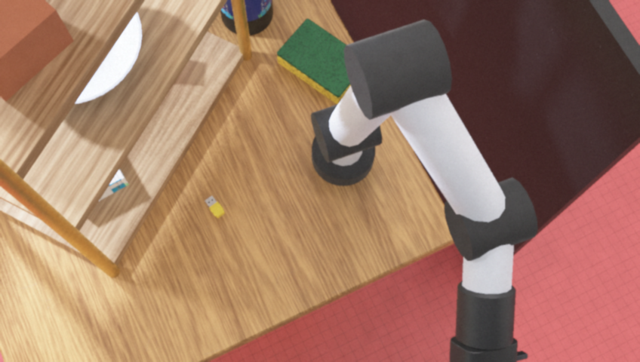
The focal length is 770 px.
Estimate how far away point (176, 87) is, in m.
1.067
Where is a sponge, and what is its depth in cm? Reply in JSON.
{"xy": [316, 59], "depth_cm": 107.1}
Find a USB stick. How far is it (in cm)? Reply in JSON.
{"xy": [214, 207], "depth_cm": 102.2}
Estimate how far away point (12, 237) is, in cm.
101.4
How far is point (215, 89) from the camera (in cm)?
106.7
